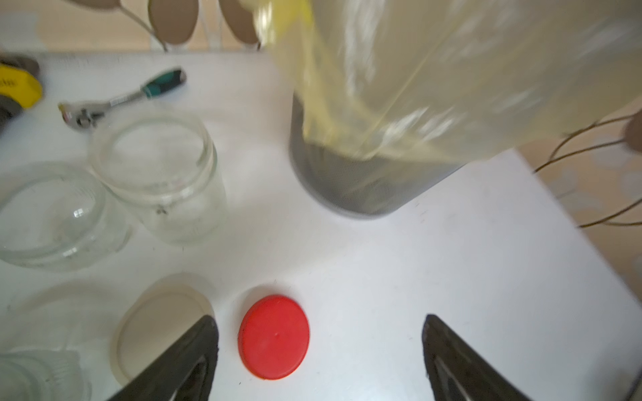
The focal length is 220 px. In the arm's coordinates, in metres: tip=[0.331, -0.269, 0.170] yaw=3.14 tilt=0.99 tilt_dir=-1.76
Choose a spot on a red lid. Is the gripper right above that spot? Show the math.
Red lid: pixel (273, 336)
Where the gripper would land: (280, 328)
Error right in the picture ≈ -0.006 m
Error up in the picture ≈ -0.007 m
Picture right, in the arm's axes = (cos(yaw), sin(yaw)) = (cos(3.14), sin(3.14)) = (-1.000, 0.002)
Picture up, in the arm's axes = (-sin(yaw), cos(yaw)) = (-0.002, -1.000)
Move = error right × picture right + error up × picture up = -0.006 × (-1.000, 0.002) + (-0.007) × (-0.002, -1.000) = (0.006, 0.007) m
Goal = tip + move = (0.331, -0.269) + (0.006, 0.007) = (0.337, -0.262) m
Length of the move = √(0.006² + 0.007²) = 0.009 m
Lined up (within 0.02 m)? 0.009 < 0.02, so yes
